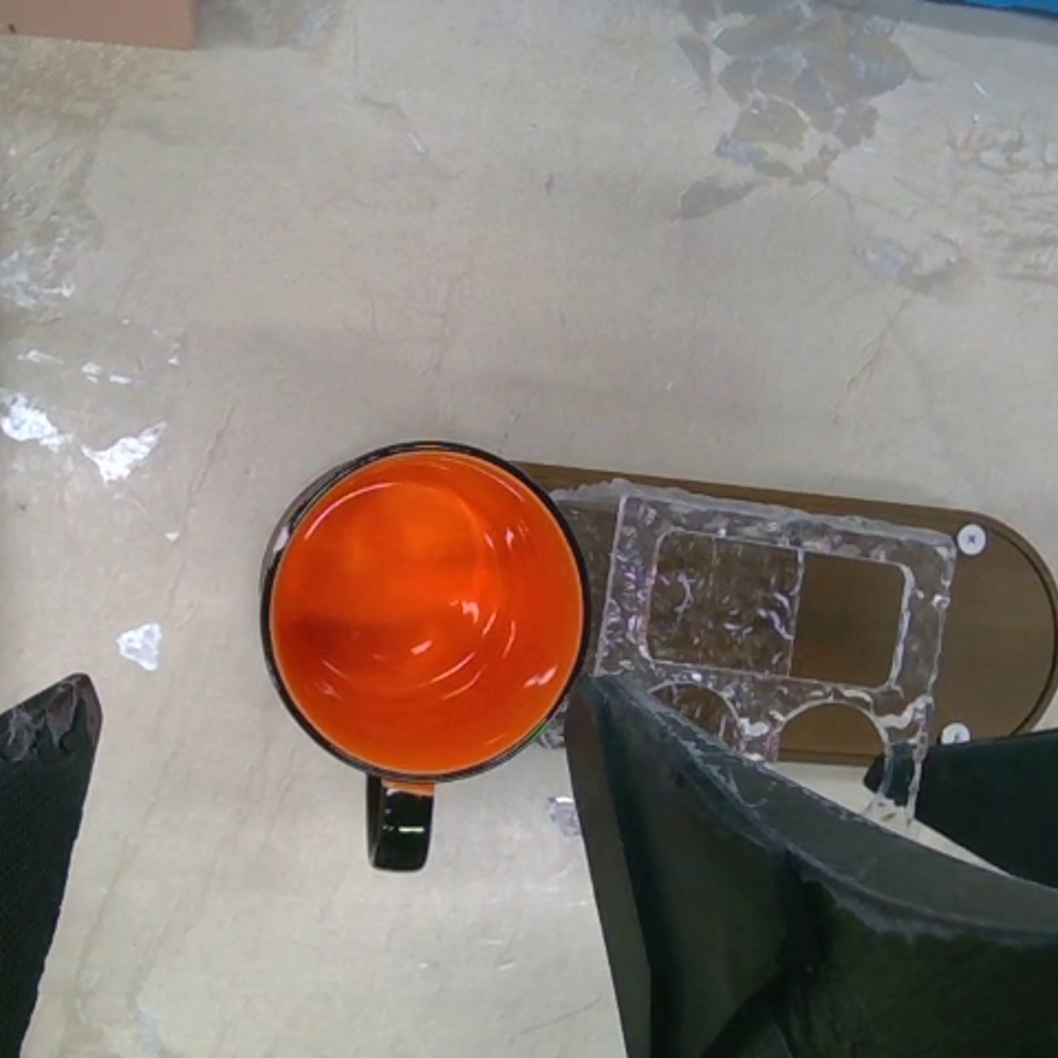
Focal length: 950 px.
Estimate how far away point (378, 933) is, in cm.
36.3
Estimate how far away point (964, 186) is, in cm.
38.3
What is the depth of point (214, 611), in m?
0.353
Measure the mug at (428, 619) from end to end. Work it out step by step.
Real span ≈ 8.8 cm
Endpoints: (345, 466), (504, 758)
Span in the image = √((504 − 345)² + (758 − 466)²) = 332 px
